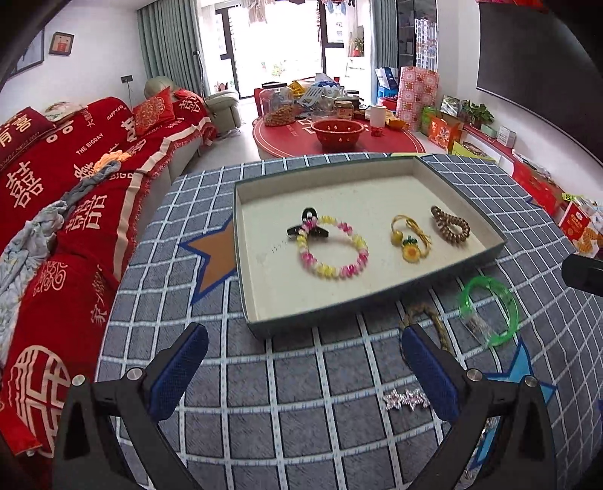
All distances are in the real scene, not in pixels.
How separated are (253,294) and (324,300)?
0.07 metres

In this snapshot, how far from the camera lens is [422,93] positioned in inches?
69.78

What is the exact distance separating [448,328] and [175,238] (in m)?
0.33

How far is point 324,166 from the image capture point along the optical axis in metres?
0.31

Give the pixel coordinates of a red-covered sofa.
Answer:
[57,196]

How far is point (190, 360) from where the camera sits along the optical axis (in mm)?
82

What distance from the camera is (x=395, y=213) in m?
0.28

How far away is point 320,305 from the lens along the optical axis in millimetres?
199

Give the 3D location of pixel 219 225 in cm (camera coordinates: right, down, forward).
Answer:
(-11.0, -4.2, 28.8)

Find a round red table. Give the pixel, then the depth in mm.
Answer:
(282,139), 817 mm

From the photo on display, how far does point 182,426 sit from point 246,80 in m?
4.87

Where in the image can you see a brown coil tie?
(450, 226)

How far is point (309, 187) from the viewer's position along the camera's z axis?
1.056 feet

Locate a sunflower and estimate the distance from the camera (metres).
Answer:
[409,241], 0.225 metres

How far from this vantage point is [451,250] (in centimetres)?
23.1

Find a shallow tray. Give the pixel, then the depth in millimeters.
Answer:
(241,264), 206 millimeters

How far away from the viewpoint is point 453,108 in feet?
5.69

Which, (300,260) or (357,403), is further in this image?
(300,260)

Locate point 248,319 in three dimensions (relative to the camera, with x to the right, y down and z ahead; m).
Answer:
(-0.040, 0.044, 0.159)

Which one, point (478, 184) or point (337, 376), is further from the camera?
point (478, 184)

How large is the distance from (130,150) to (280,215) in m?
1.52

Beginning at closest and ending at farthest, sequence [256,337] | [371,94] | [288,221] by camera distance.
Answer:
[256,337] < [288,221] < [371,94]
